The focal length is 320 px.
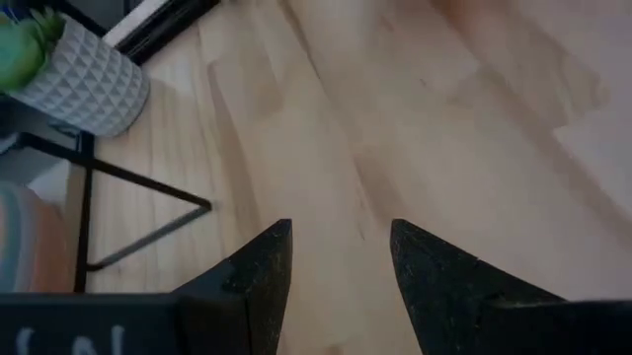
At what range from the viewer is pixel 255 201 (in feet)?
1.09

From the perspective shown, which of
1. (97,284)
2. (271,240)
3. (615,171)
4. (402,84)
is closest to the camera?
(271,240)

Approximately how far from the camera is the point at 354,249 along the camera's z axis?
26.7cm

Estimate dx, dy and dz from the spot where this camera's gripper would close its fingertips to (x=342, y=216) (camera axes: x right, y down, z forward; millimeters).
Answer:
(11, 12, 172)

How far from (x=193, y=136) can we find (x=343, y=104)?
210mm

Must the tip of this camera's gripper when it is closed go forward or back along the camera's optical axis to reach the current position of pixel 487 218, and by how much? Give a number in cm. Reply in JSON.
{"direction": "forward", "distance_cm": 12.1}

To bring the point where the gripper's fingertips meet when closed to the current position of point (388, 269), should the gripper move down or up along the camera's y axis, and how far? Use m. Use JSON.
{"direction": "down", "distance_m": 0.050}

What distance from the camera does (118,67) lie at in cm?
46.4

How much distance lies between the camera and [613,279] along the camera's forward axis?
7.46 inches

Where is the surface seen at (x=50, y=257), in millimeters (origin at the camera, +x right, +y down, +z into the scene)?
(-149, 43, 176)

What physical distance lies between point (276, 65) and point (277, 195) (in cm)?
17.2

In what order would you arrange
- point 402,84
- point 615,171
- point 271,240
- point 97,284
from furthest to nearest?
point 97,284 → point 402,84 → point 615,171 → point 271,240

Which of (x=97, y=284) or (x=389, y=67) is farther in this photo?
(x=97, y=284)

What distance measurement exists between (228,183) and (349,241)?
0.524ft

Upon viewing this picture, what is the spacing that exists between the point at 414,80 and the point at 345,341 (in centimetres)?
23.4

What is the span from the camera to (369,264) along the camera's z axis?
0.26 metres

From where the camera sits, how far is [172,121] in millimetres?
448

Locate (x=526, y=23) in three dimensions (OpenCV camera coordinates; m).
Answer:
(0.176, -0.134, 0.268)

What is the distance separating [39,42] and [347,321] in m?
0.48

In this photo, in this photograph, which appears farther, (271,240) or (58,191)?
(58,191)

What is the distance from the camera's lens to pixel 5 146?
0.21 m

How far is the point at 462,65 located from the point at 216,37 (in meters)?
0.36

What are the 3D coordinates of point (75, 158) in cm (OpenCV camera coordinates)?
(-18.1, -1.7, 23.6)

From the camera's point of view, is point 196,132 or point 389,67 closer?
point 389,67

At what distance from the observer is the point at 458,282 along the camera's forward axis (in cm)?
6.6

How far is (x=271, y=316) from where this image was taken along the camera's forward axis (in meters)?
0.08

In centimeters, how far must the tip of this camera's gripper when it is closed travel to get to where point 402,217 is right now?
15.9
